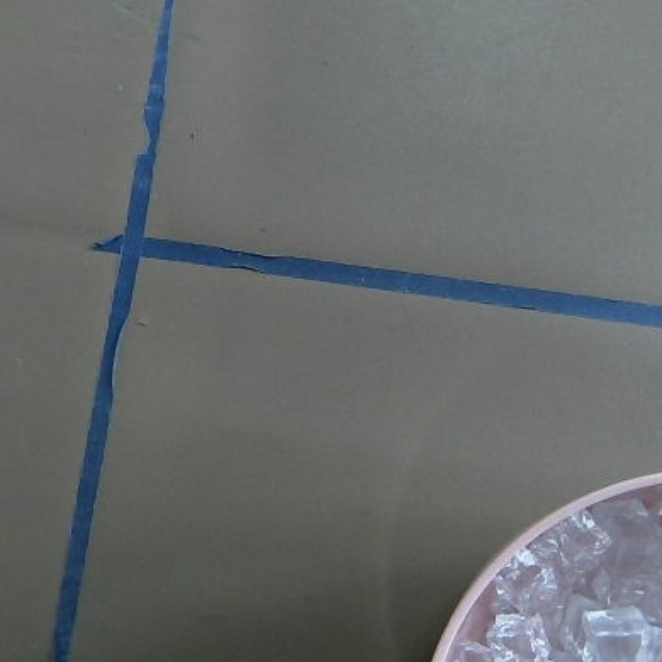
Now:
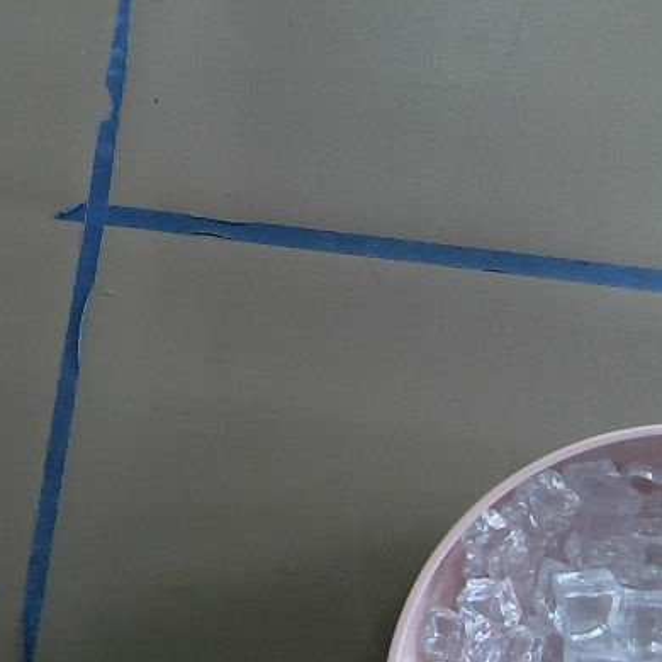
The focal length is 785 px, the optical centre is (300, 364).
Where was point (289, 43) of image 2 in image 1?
[324, 82]
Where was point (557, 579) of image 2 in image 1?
[586, 617]
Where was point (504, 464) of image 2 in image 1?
[532, 498]
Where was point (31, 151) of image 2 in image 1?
[69, 184]
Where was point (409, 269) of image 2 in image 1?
[440, 304]
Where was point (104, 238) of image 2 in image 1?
[140, 269]
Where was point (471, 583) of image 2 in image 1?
[500, 618]
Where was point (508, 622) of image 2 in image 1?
[537, 658]
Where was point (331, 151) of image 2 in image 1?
[364, 188]
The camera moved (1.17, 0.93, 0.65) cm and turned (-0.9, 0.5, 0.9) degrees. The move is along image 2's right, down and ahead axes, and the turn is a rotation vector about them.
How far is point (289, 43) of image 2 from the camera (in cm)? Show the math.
Match in image 1: (324, 82)
Lens distortion: small
With the camera's turn undone = (324, 82) rotated by (0.9, -0.5, -0.9) degrees = (313, 68)
Disparity in y = 68 - 43 = 25 px
Pixels from centre = 68 - 364 = -296 px
Depth = (focal length * move down - pixels from centre * move ahead) / disparity = (785 * 0.93 - (-296) * 0.65) / 25 = (730.05 - (-192.4)) / 25 = 922.45 / 25 = 36.9 cm
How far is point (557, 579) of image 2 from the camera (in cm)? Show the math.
Match in image 1: (586, 617)
Lens distortion: small
With the camera's turn undone = (586, 617) rotated by (0.9, -0.5, -0.9) degrees = (581, 598)
Disparity in x = 581 - 557 = 24 px
Pixels from centre = 581 - 300 = 281 px
Depth = (focal length * move right - pixels from centre * move ahead) / disparity = (785 * 1.17 - 281 * 0.65) / 24 = (918.45 - 182.65) / 24 = 735.8 / 24 = 30.7 cm
